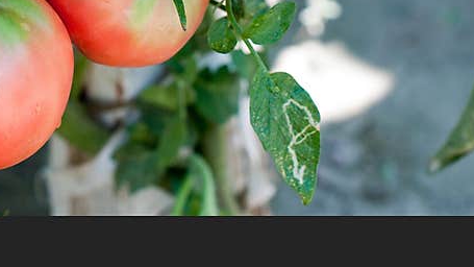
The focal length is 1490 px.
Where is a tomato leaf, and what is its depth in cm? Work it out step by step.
Location: (288, 128)
Edge pixels: (263, 68), (310, 199)
Span in pixels = √((310 - 263)² + (199 - 68)²) = 139 px
Physical span ≈ 4.8 cm
Distance from the camera = focal length × physical span / span in pixels = 1490 × 4.8 / 139 = 51.5 cm
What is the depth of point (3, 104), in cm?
48.0
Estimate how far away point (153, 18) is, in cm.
51.5
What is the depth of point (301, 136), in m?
0.505
